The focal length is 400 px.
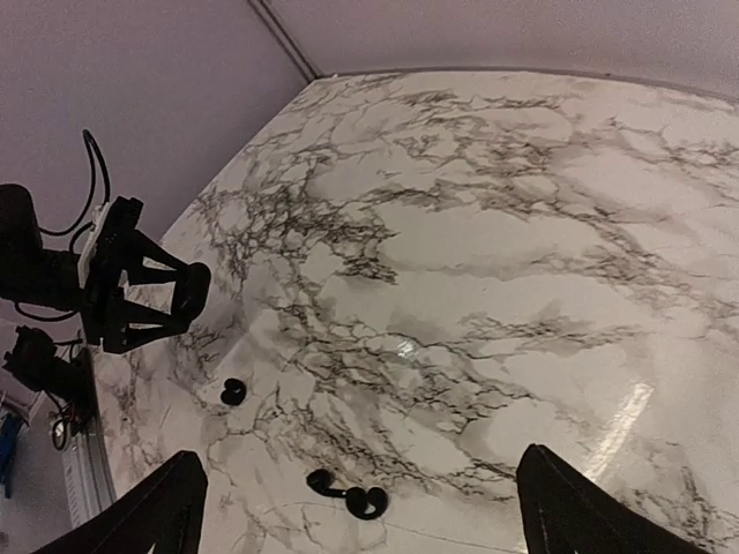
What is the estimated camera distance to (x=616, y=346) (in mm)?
207

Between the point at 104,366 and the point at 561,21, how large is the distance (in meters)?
0.800

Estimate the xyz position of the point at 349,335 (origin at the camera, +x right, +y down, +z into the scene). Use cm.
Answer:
(-0.9, 5.0, 32.6)

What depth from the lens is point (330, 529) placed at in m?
0.230

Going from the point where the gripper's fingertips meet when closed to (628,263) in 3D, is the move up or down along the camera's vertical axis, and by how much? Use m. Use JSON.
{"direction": "up", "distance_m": 0.059}

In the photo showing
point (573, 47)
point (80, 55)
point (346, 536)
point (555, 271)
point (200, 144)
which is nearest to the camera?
point (346, 536)

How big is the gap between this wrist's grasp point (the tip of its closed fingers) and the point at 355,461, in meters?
0.178

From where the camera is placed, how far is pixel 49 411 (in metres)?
0.592

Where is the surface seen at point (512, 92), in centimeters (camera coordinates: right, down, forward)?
(17.7, -21.1, 40.7)

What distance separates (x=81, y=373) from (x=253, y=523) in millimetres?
484

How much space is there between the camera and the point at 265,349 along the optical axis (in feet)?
1.204

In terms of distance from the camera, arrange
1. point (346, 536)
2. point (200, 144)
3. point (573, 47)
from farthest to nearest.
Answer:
point (200, 144) → point (573, 47) → point (346, 536)

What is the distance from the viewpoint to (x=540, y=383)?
22.1 centimetres

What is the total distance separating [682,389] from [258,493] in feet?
0.997

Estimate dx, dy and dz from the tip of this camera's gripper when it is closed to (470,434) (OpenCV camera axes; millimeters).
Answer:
(67, 47, 133)

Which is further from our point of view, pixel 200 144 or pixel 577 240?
pixel 200 144

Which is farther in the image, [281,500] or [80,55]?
[80,55]

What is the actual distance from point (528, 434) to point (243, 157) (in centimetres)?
67.6

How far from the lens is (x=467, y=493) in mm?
205

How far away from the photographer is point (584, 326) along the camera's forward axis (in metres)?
0.226

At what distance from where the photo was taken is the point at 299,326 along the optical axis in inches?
14.23

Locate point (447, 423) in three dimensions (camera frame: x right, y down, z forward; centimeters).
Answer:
(5.6, 9.5, 23.9)

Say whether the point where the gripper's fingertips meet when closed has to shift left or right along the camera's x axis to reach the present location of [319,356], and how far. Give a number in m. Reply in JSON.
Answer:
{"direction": "left", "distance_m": 0.035}

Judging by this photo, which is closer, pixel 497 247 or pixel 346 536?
pixel 346 536

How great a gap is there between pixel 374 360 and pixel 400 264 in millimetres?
89

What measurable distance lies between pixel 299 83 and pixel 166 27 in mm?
332

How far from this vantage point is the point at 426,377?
26.7 centimetres
